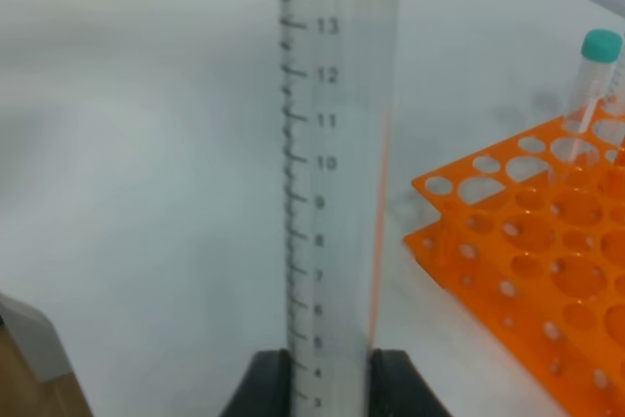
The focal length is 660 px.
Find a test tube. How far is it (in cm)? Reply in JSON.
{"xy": [601, 49], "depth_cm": 37.8}
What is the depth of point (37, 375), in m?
1.15
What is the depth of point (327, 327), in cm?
12.5
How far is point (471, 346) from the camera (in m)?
0.38
